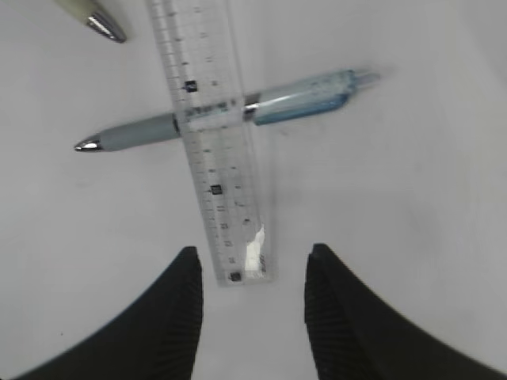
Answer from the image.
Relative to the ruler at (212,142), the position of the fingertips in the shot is lower.
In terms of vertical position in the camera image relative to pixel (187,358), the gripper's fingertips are further up.
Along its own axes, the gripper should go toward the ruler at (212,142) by 17 millimetres left and 9 millimetres up.
